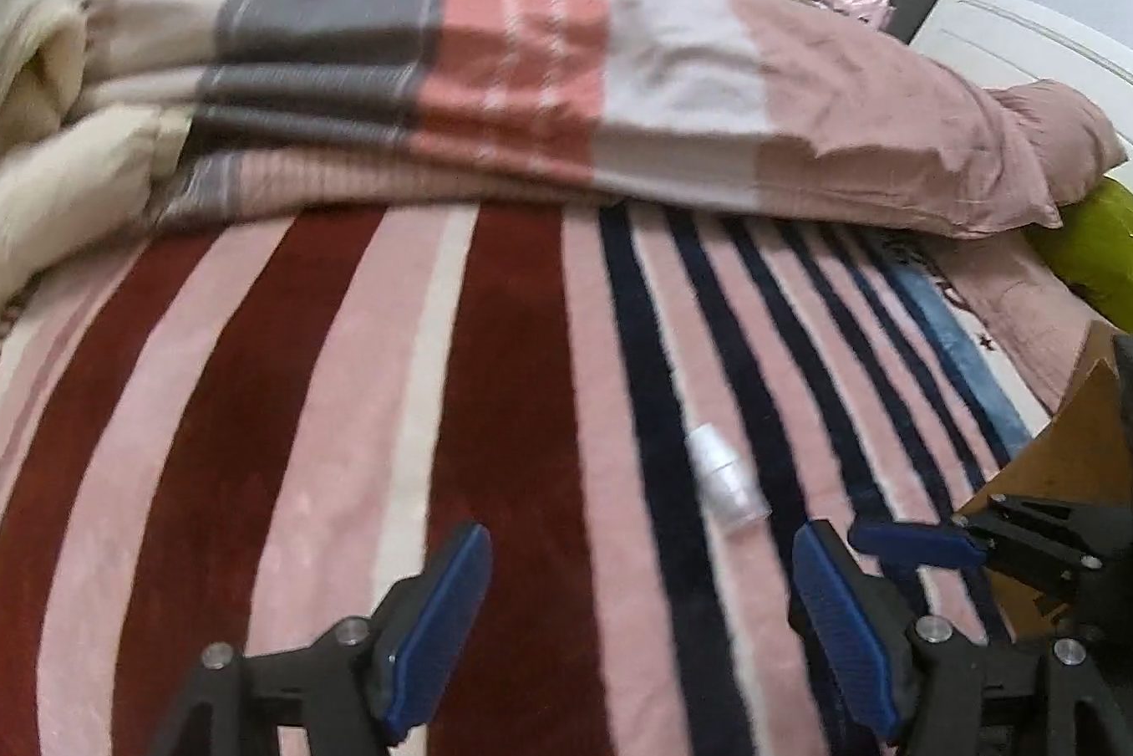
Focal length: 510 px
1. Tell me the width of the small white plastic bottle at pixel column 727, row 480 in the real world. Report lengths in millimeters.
29 mm.
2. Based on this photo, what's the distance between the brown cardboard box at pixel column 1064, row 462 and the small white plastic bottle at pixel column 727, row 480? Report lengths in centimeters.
20.7 cm.
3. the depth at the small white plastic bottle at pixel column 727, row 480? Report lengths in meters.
0.255 m.
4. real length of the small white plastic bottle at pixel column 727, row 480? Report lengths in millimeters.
59 mm.
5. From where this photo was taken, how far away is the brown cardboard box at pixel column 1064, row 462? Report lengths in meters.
0.224 m.
